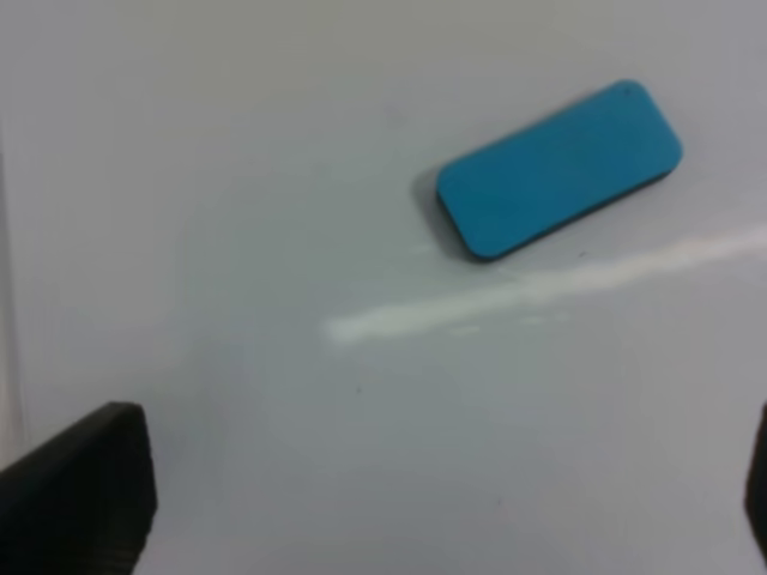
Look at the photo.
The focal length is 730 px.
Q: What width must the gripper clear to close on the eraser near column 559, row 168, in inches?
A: ~2.0 in
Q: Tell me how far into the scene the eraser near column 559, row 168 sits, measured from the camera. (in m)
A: ~0.344 m
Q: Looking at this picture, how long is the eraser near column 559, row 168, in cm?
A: ~11.3 cm
